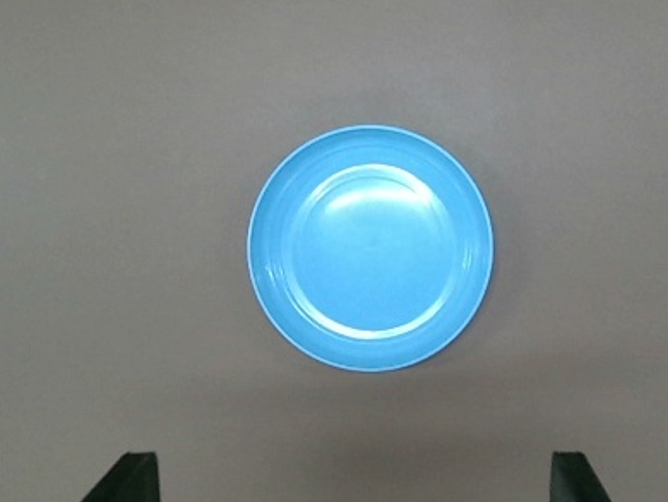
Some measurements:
Query: How far in front of the end effector tip, along its axis, is the blue plate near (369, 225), in centimeters?
Result: 39.0 cm forward.
Query: From the camera's perspective on the wrist, up or down to point at the blue plate?
Result: It's up.
